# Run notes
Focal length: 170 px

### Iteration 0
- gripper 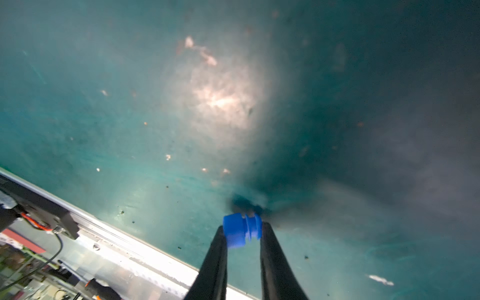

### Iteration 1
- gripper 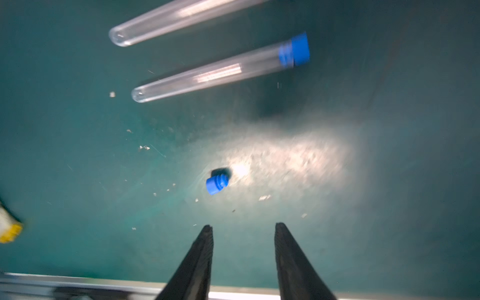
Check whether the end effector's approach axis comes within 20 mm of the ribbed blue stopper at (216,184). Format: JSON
{"result": false}
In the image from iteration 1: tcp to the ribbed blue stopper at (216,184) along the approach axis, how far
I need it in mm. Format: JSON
{"result_mm": 65}
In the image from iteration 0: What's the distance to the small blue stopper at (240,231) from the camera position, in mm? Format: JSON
{"result_mm": 84}
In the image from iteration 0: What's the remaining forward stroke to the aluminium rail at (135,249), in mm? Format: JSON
{"result_mm": 60}
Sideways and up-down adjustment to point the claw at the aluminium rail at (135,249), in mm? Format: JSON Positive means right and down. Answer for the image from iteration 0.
{"right_mm": -125, "down_mm": 109}
